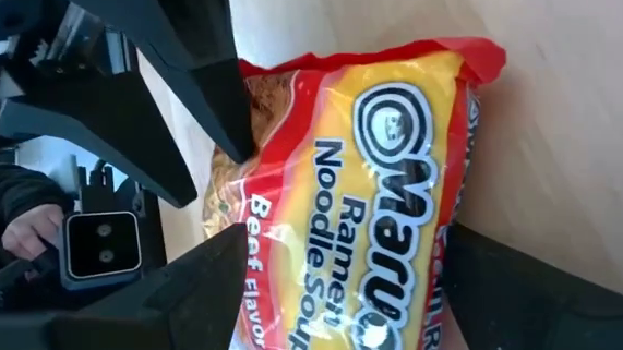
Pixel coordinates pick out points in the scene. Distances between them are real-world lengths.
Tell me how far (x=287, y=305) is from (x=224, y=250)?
0.04 meters

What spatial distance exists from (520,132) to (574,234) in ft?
0.10

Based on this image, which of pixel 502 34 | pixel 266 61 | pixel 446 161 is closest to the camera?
pixel 446 161

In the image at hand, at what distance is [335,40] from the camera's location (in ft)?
0.49

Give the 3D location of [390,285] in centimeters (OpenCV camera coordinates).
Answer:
(2.0, 2.8, 8.9)

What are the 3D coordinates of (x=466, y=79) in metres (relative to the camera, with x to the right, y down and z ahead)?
(0.036, -0.022, 0.082)

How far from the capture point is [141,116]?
144mm

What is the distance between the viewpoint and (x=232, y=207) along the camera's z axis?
0.12 meters

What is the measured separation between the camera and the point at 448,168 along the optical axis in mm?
82

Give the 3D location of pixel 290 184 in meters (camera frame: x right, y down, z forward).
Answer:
(-0.006, 0.003, 0.108)

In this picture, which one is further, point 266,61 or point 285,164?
point 266,61

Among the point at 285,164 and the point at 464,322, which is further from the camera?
the point at 285,164

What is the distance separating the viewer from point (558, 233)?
0.301 feet

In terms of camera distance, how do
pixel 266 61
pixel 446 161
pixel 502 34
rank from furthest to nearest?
1. pixel 266 61
2. pixel 502 34
3. pixel 446 161

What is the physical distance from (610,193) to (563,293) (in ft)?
0.13

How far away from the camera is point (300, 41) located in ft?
0.54

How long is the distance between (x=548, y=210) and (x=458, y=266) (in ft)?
0.10

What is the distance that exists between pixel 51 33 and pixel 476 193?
16.8 centimetres

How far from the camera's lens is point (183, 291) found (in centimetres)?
6.3

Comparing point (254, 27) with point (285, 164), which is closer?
point (285, 164)

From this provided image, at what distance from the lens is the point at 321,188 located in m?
0.10

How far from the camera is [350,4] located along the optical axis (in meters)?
0.14

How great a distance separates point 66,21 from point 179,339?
0.448 ft
